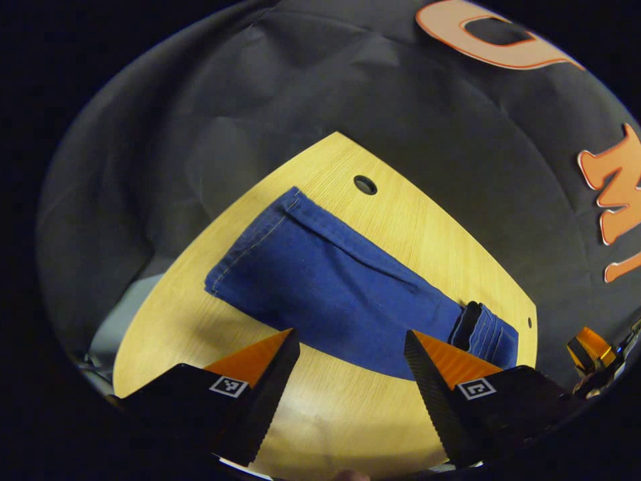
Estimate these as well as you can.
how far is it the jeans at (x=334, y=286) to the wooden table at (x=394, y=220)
22.0 centimetres

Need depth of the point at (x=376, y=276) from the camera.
29.4 centimetres

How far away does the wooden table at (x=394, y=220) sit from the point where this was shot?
40.3 centimetres

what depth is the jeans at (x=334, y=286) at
26.2 centimetres

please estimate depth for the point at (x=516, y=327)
39.9 centimetres

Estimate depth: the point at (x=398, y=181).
48.4 centimetres

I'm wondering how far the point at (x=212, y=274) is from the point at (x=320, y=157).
32.6 centimetres

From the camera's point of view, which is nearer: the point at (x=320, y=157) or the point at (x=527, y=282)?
the point at (x=320, y=157)

